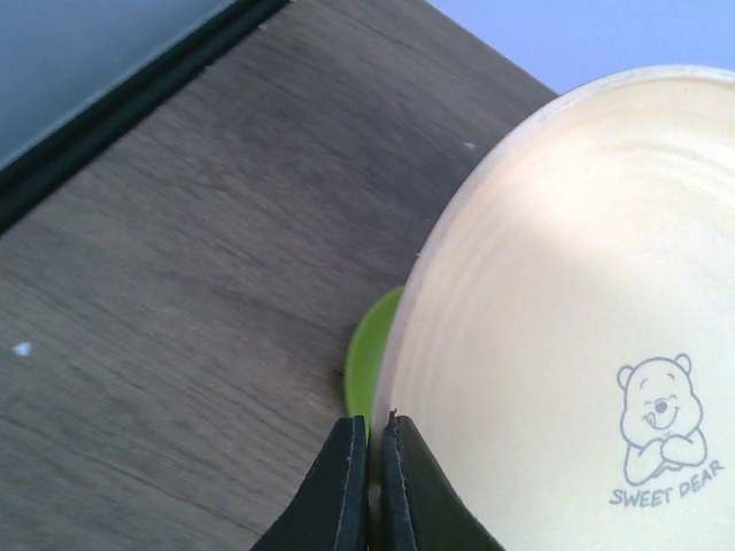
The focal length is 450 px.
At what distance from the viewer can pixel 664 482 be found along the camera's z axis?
136mm

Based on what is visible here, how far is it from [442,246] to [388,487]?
0.05 meters

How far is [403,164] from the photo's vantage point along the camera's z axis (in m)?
0.38

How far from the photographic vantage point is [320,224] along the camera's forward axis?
326 mm

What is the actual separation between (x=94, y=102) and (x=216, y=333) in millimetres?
214

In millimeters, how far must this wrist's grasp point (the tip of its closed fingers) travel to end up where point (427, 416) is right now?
16

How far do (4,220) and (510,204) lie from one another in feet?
0.96

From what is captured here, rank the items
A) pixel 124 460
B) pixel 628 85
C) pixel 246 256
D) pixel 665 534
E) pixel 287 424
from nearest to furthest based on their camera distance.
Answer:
pixel 628 85 → pixel 665 534 → pixel 124 460 → pixel 287 424 → pixel 246 256

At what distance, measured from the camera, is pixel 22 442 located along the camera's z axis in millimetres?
215

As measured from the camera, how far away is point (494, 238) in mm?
111

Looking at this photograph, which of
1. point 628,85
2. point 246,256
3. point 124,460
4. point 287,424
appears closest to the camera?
point 628,85

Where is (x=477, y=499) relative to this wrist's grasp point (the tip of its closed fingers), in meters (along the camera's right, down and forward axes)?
(0.026, 0.021, 0.017)

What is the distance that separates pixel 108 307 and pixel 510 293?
0.23 meters

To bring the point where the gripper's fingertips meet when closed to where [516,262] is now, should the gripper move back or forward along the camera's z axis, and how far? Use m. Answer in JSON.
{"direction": "forward", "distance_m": 0.021}

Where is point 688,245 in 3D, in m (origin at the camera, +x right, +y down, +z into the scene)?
(0.099, -0.011, 0.139)

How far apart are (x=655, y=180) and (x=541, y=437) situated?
8.2 centimetres

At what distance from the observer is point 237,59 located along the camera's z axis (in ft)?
1.20

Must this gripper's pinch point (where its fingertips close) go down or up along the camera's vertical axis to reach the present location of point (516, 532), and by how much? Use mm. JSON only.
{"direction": "down", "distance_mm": 31}

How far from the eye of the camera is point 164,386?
9.71 inches

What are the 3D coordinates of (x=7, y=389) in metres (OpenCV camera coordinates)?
(-0.182, 0.055, 0.221)

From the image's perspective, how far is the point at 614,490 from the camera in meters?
0.13

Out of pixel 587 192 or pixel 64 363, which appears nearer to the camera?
pixel 587 192

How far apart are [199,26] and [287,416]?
35.4 centimetres

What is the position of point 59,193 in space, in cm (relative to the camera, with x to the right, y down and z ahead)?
(-19.0, -5.2, 27.0)

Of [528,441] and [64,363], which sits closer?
[528,441]

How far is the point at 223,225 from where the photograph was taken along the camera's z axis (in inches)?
11.77

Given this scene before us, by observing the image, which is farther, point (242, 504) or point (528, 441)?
point (242, 504)
